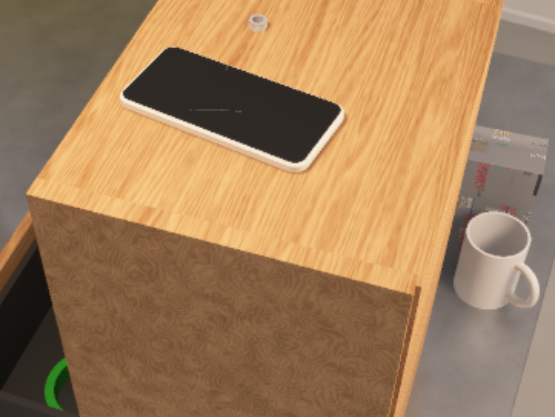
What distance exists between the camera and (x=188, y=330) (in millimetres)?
668

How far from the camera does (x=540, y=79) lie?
4.683 feet

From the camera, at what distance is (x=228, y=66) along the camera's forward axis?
0.695 meters

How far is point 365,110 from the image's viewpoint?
0.679m

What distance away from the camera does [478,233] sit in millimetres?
1139

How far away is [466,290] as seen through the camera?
1.131m

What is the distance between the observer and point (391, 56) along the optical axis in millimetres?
720

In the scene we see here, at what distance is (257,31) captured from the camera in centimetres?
73.7
